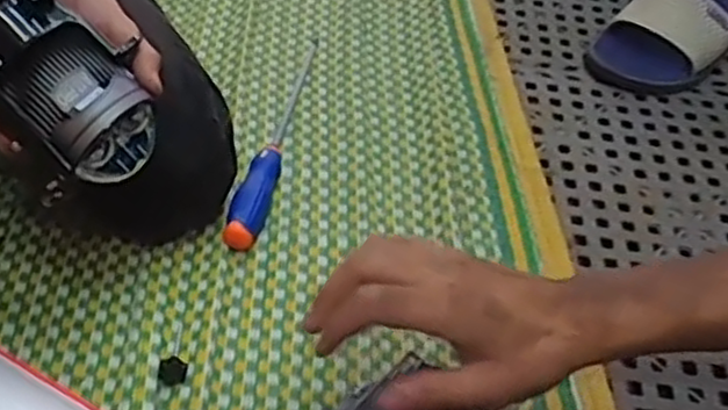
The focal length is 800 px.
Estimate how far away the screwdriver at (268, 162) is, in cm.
75.9
